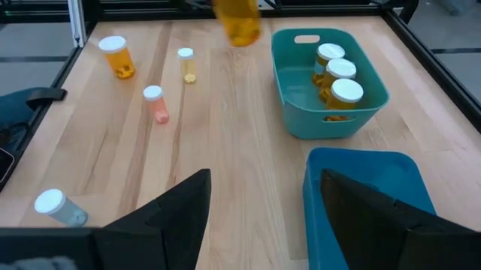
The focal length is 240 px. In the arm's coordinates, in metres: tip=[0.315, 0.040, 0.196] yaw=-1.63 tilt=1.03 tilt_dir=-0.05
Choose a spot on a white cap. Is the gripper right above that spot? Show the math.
White cap: at (346, 89)
Going straight down, the gripper lands at: (253, 267)
Offset right in the picture ≈ 0.139 m
Offset up in the picture ≈ 0.220 m
Picture right, in the arm's axes = (cos(yaw), sin(yaw)) = (cos(-1.63), sin(-1.63)) = (-0.059, -0.998)
Picture up, in the arm's axes = (-sin(yaw), cos(yaw)) = (0.998, -0.059)
Move = offset right × picture right + offset up × picture up = 0.139 × (-0.059, -0.998) + 0.220 × (0.998, -0.059) = (0.211, -0.152) m
Target = tip + move = (0.315, 0.040) + (0.211, -0.152) = (0.526, -0.112) m
Length of the move = √(0.211² + (-0.152)²) = 0.260 m
Lined up (within 0.02 m)? 0.260 ≥ 0.02, so no
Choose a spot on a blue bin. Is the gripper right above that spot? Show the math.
Blue bin: at (386, 169)
Going straight down, the gripper lands at: (253, 267)
Offset right in the picture ≈ 0.172 m
Offset up in the picture ≈ 0.106 m
Picture right, in the arm's axes = (cos(yaw), sin(yaw)) = (cos(-1.63), sin(-1.63)) = (-0.059, -0.998)
Picture up, in the arm's axes = (-sin(yaw), cos(yaw)) = (0.998, -0.059)
Move = offset right × picture right + offset up × picture up = 0.172 × (-0.059, -0.998) + 0.106 × (0.998, -0.059) = (0.096, -0.178) m
Target = tip + move = (0.315, 0.040) + (0.096, -0.178) = (0.411, -0.138) m
Length of the move = √(0.096² + (-0.178)²) = 0.202 m
Lined up (within 0.02 m)? 0.202 ≥ 0.02, so no
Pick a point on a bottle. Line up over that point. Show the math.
Bottle: at (152, 92)
Going straight down, the gripper lands at: (253, 267)
Offset right in the picture ≈ -0.143 m
Offset up in the picture ≈ 0.216 m
Picture right, in the arm's axes = (cos(yaw), sin(yaw)) = (cos(-1.63), sin(-1.63)) = (-0.059, -0.998)
Picture up, in the arm's axes = (-sin(yaw), cos(yaw)) = (0.998, -0.059)
Move = offset right × picture right + offset up × picture up = -0.143 × (-0.059, -0.998) + 0.216 × (0.998, -0.059) = (0.224, 0.130) m
Target = tip + move = (0.315, 0.040) + (0.224, 0.130) = (0.539, 0.170) m
Length of the move = √(0.224² + 0.130²) = 0.259 m
Lined up already (within 0.02 m)? 0.259 ≥ 0.02, so no
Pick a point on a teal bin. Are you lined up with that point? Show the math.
Teal bin: at (304, 112)
Going straight down, the gripper lands at: (253, 267)
Offset right in the picture ≈ 0.070 m
Offset up in the picture ≈ 0.171 m
Picture right, in the arm's axes = (cos(yaw), sin(yaw)) = (cos(-1.63), sin(-1.63)) = (-0.059, -0.998)
Picture up, in the arm's axes = (-sin(yaw), cos(yaw)) = (0.998, -0.059)
Move = offset right × picture right + offset up × picture up = 0.070 × (-0.059, -0.998) + 0.171 × (0.998, -0.059) = (0.167, -0.080) m
Target = tip + move = (0.315, 0.040) + (0.167, -0.080) = (0.482, -0.040) m
Length of the move = √(0.167² + (-0.080)²) = 0.185 m
Lined up (within 0.02 m)? 0.185 ≥ 0.02, so no
